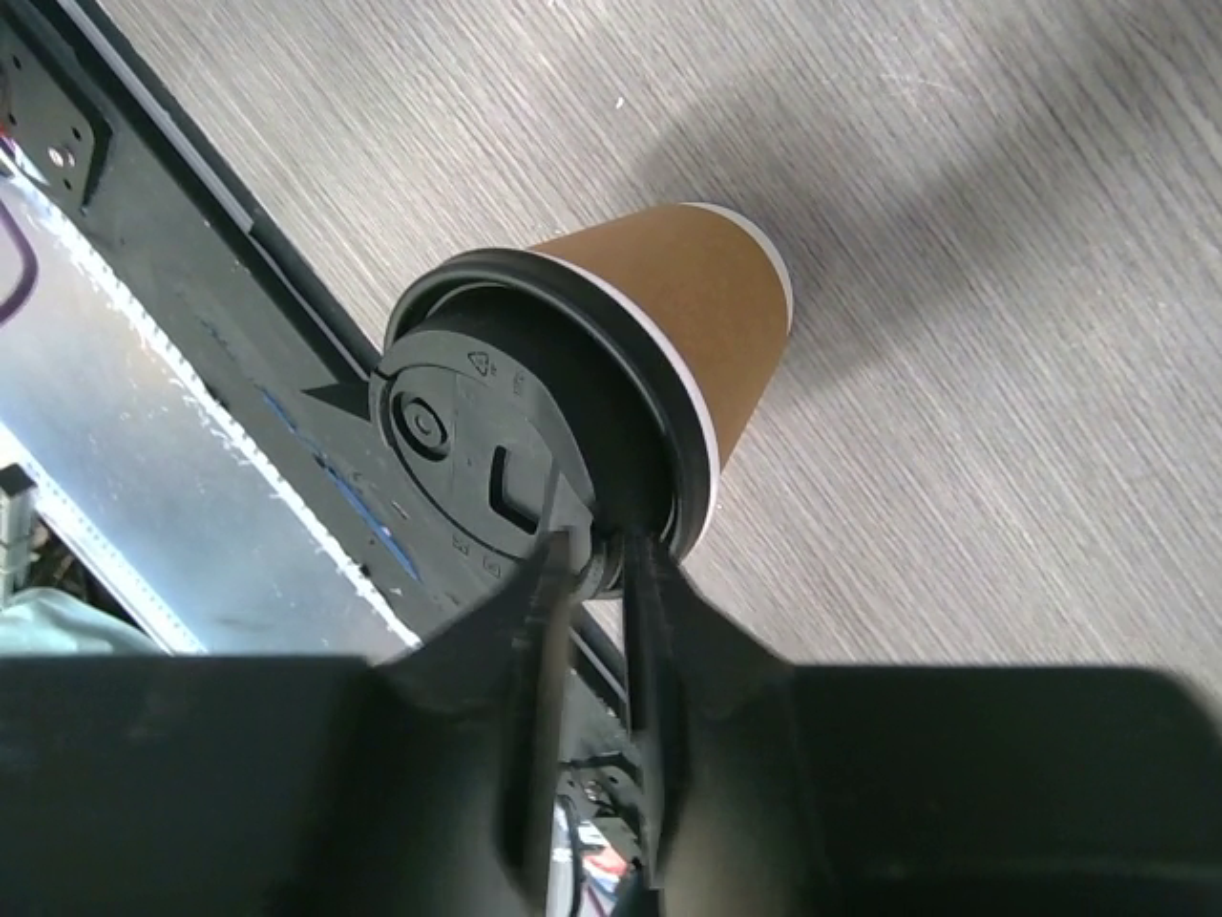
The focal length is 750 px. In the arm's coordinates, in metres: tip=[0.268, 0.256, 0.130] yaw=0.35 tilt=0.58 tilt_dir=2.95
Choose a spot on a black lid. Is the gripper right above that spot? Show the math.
Black lid: pixel (516, 421)
Going straight down, the gripper lands at: (610, 536)
Offset right in the image ≈ -0.023 m
Offset up in the image ≈ 0.020 m
Image right, in the arm's axes = (cos(yaw), sin(yaw)) = (cos(0.35), sin(0.35)) = (0.939, 0.343)
Image up, in the arm's axes = (-sin(yaw), cos(yaw)) = (-0.343, 0.939)
Move = offset right × image right + offset up × image up = -0.023 × (0.939, 0.343) + 0.020 × (-0.343, 0.939) = (-0.028, 0.011) m
Goal = tip + move = (0.268, 0.256) + (-0.028, 0.011) = (0.240, 0.267) m
Length of the move = √((-0.028)² + 0.011²) = 0.030 m
Lined up (within 0.02 m)? 0.030 ≥ 0.02, so no
